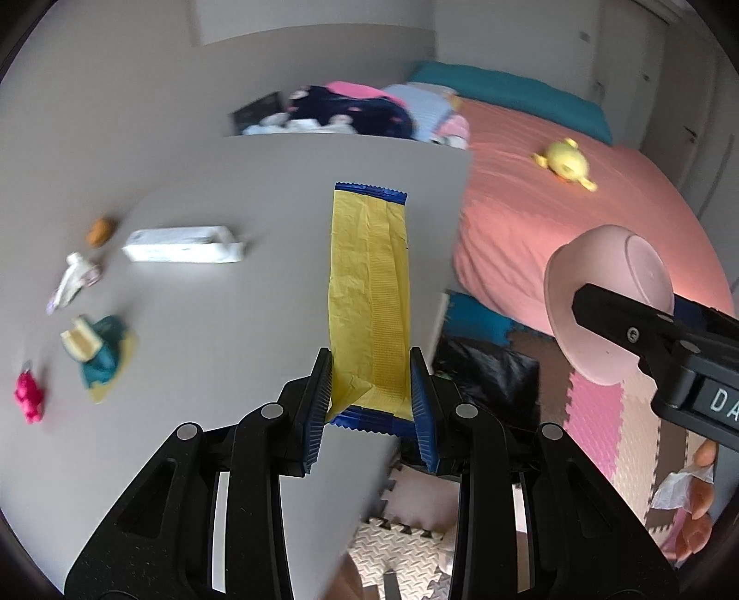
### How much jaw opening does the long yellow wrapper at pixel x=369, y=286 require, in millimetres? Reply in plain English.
A grasp on the long yellow wrapper at pixel x=369, y=286 requires a jaw opening of about 36 millimetres.

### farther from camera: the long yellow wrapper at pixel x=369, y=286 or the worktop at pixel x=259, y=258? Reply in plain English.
Of the long yellow wrapper at pixel x=369, y=286 and the worktop at pixel x=259, y=258, the camera is farther from the worktop.

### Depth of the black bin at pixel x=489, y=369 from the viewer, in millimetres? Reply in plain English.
Relative to the camera, the black bin at pixel x=489, y=369 sits at a depth of 669 millimetres.

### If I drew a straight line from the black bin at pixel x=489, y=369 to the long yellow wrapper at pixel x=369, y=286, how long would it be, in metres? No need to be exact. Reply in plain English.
The long yellow wrapper at pixel x=369, y=286 lies at a distance from the black bin at pixel x=489, y=369 of about 0.64 metres.

